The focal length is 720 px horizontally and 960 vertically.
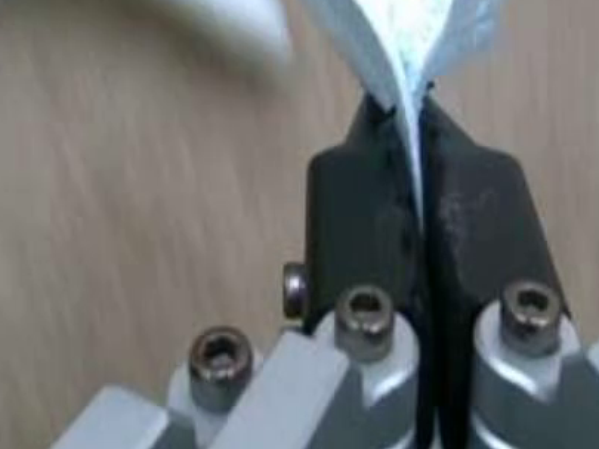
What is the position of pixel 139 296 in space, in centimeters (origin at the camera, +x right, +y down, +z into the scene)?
(-5.5, 1.8, 25.5)

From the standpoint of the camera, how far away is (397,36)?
122 millimetres

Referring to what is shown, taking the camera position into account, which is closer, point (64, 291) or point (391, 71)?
point (391, 71)

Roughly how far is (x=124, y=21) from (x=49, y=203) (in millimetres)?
89

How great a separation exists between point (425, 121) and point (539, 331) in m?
0.05

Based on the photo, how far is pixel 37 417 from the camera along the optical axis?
224mm

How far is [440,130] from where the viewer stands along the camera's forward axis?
12.5 cm

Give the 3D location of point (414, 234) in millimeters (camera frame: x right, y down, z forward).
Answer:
(17, 1, 108)

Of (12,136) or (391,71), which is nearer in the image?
(391,71)

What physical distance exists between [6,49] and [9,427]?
0.13m

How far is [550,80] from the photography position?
1.265 feet

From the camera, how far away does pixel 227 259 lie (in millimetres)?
271

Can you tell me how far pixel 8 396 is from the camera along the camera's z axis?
226 mm

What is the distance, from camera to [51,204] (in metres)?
0.27

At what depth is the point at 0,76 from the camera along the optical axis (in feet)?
0.96

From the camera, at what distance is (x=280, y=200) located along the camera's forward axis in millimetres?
294

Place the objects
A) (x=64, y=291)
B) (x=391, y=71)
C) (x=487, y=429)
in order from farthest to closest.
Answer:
(x=64, y=291) → (x=391, y=71) → (x=487, y=429)

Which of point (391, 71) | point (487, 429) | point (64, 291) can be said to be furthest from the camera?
point (64, 291)

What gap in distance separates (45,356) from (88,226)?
43mm

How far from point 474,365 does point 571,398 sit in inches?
0.54

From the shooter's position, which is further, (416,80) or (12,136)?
(12,136)

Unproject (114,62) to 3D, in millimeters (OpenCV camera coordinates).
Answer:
(-79, -53, 311)
